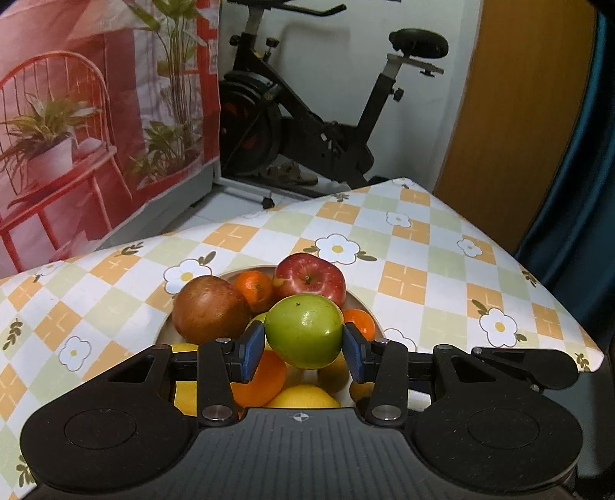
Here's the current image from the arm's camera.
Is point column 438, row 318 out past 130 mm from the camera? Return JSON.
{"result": true}

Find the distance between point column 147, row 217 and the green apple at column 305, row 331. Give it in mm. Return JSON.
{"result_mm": 977}

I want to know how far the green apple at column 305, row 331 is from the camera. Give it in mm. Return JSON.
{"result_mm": 137}

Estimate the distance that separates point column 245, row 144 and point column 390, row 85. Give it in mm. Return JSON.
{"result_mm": 672}

